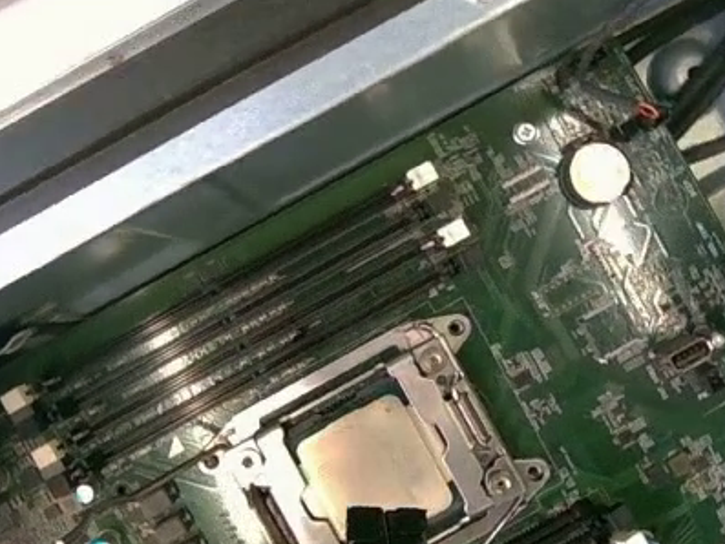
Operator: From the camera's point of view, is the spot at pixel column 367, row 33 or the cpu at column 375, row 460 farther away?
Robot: cpu at column 375, row 460
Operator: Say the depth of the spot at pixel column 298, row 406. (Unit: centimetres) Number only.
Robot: 24.1
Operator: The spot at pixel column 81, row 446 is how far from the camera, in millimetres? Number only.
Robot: 236
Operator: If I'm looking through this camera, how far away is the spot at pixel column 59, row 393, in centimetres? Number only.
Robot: 23.7
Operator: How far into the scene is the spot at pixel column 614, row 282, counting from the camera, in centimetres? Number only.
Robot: 24.7
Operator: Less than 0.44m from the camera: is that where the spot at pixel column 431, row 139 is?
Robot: yes
